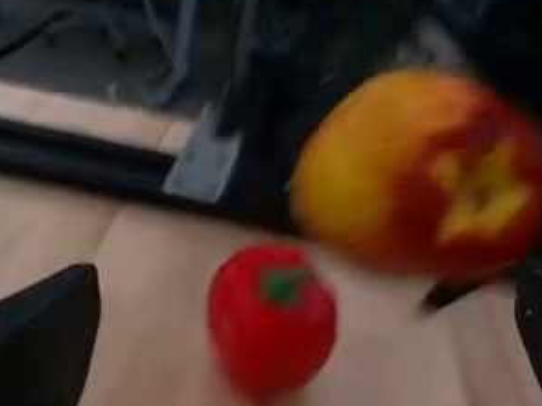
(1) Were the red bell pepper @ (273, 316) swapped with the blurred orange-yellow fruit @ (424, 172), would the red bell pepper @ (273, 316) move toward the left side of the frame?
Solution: no
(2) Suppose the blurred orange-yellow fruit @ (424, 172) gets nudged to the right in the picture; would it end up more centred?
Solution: no
